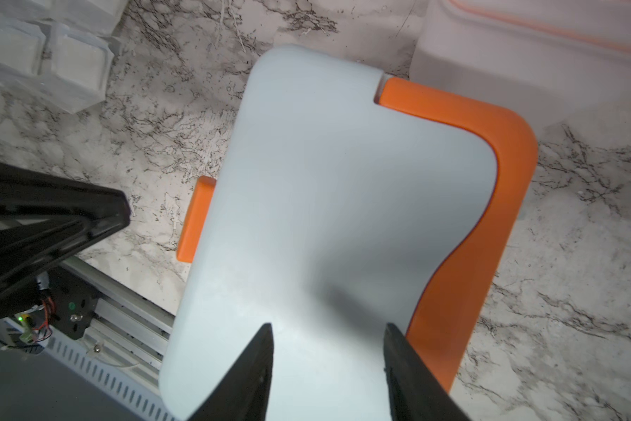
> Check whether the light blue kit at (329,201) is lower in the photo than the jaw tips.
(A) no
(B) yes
(A) no
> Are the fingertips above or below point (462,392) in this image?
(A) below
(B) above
(B) above
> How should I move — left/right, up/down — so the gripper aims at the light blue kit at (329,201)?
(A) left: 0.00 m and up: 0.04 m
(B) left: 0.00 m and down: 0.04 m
(A) left: 0.00 m and up: 0.04 m
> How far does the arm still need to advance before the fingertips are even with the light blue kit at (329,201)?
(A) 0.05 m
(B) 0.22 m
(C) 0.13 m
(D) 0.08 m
(A) 0.05 m
